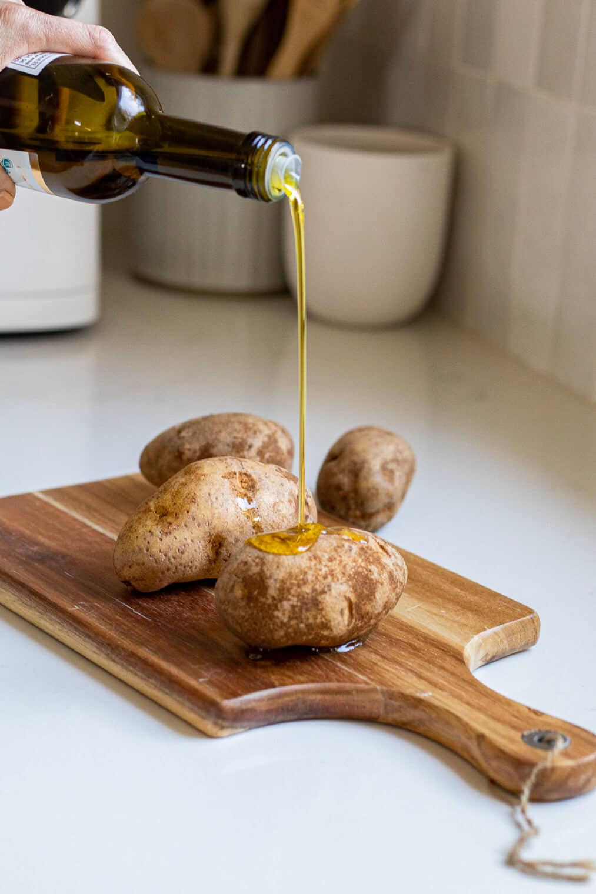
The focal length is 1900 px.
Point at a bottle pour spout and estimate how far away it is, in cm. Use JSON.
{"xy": [283, 171], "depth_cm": 95.5}
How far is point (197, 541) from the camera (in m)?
1.014
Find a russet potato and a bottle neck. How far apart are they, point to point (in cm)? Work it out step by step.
Russet potato: pixel (205, 519), depth ≈ 101.5 cm
Bottle neck: pixel (207, 154), depth ≈ 96.7 cm
Difference across the image ≈ 18.7 cm
Depth difference = 101.5 - 96.7 = 4.8 cm
Distance = √(difference across the image² + depth difference²) = √(18.7² + 4.8²) = 19.3 cm
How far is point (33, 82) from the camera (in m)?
1.001
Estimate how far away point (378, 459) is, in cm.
117.0
